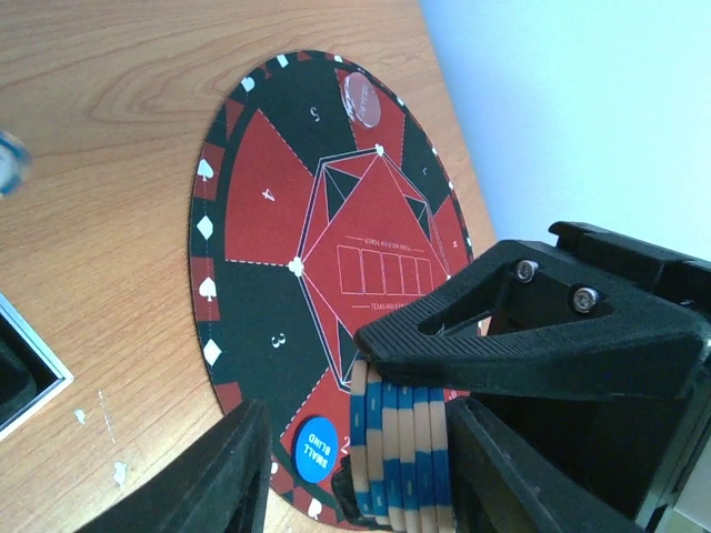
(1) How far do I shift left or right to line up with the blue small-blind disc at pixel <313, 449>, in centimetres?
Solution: Estimate: 3 centimetres left.
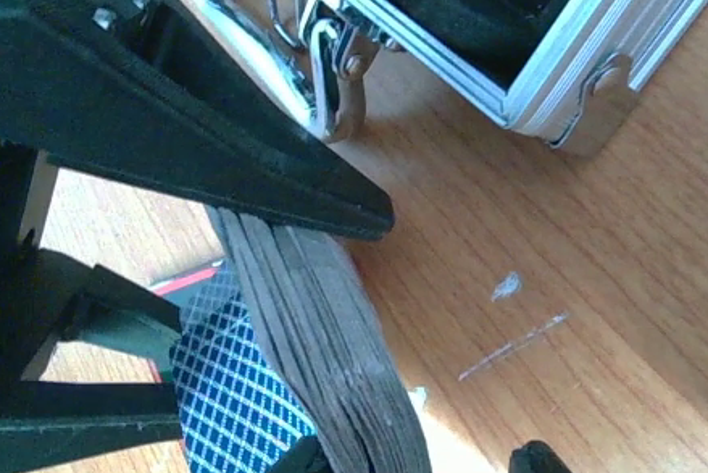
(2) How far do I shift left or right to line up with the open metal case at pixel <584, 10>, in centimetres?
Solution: Estimate: 2 centimetres right.
